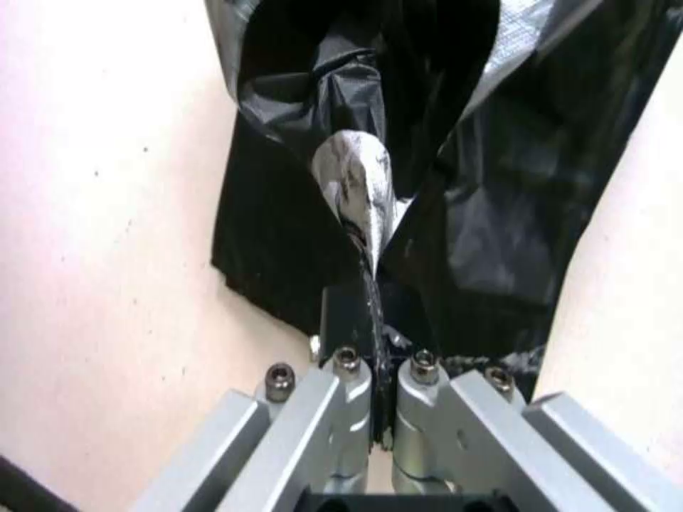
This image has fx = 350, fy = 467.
Which one's nearer, the spot at pixel (78, 232) or the spot at pixel (646, 447)? spot at pixel (646, 447)
Please determine whether the spot at pixel (29, 362) is closer to the camera than the spot at pixel (218, 200). Nope.
How far does the spot at pixel (274, 289) lie from the point of view of this shot in mm? Digits only. 293
Let me know the depth of the spot at pixel (171, 152). Give it in mm. Digits only. 325
what is distance of the spot at pixel (203, 185) to the camera
Give it in mm. Digits only. 324
